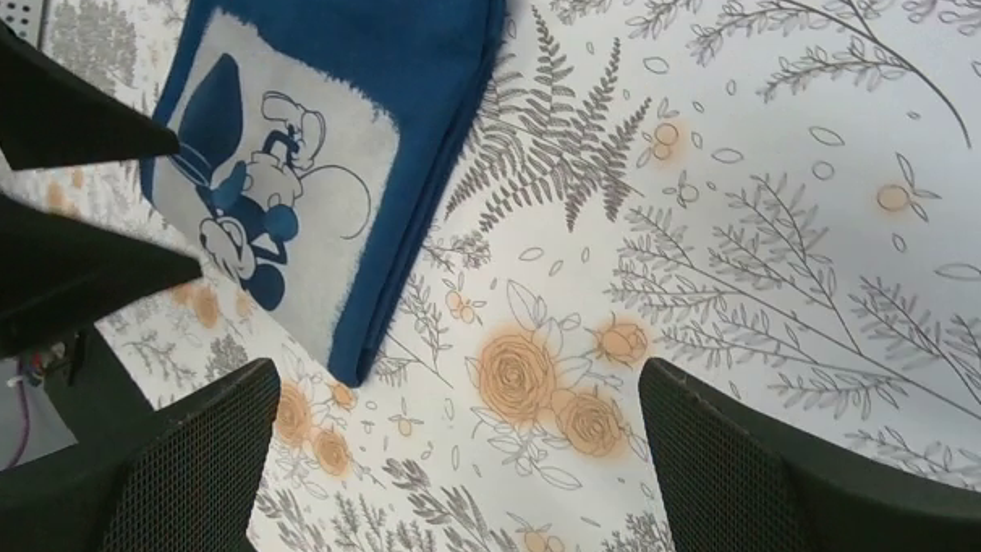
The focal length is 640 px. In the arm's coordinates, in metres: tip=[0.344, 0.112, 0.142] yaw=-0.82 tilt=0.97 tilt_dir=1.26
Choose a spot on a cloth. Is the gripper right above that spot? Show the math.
Cloth: at (339, 44)
Going straight down, the gripper lands at: (649, 321)
Gap right in the picture: about -0.150 m
Gap up in the picture: about 0.129 m
Picture right, in the arm's axes = (cos(yaw), sin(yaw)) = (cos(-0.82), sin(-0.82)) = (0.682, -0.731)
Picture up, in the arm's axes = (-sin(yaw), cos(yaw)) = (0.731, 0.682)
Move = gap right * picture right + gap up * picture up = -0.150 * (0.682, -0.731) + 0.129 * (0.731, 0.682) = (-0.008, 0.198) m
Target = tip + move = (0.344, 0.112) + (-0.008, 0.198) = (0.336, 0.310) m
Length of the move = sqrt((-0.008)^2 + 0.198^2) = 0.198 m
Lined up (within 0.02 m)? 0.198 >= 0.02, so no
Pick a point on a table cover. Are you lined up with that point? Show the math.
Table cover: at (716, 177)
Going straight down, the gripper lands at: (649, 321)
Gap right in the picture: about 0.024 m
Gap up in the picture: about 0.055 m
Picture right, in the arm's axes = (cos(yaw), sin(yaw)) = (cos(-0.82), sin(-0.82)) = (0.682, -0.731)
Picture up, in the arm's axes = (-sin(yaw), cos(yaw)) = (0.731, 0.682)
Move = gap right * picture right + gap up * picture up = 0.024 * (0.682, -0.731) + 0.055 * (0.731, 0.682) = (0.057, 0.020) m
Target = tip + move = (0.344, 0.112) + (0.057, 0.020) = (0.401, 0.132) m
Length of the move = sqrt(0.057^2 + 0.020^2) = 0.060 m
Lined up (within 0.02 m)? 0.060 >= 0.02, so no
